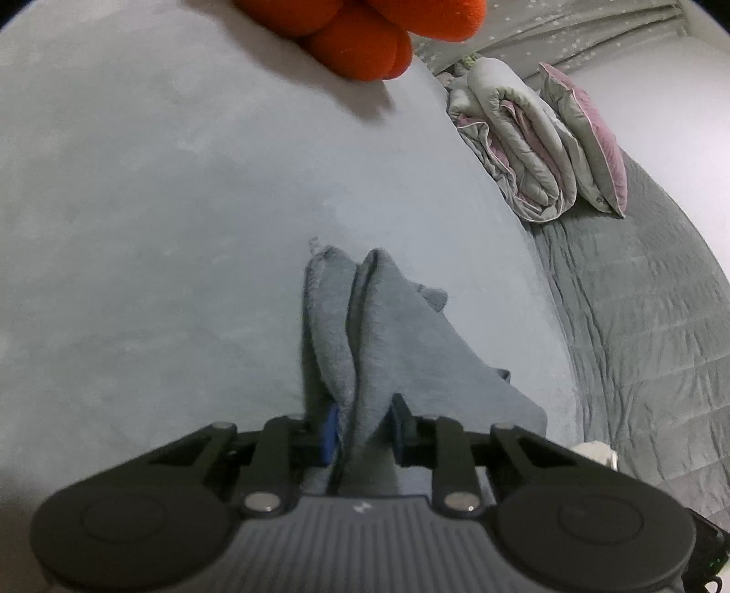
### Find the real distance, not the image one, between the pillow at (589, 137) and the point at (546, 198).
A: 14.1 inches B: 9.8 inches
B

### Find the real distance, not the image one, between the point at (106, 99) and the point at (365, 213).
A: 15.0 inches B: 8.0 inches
B

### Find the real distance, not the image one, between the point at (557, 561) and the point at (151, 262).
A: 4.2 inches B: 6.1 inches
B

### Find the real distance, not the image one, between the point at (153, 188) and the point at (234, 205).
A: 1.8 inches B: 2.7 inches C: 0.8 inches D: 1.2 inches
A

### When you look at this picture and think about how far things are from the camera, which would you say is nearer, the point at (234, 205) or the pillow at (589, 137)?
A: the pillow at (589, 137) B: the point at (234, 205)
B

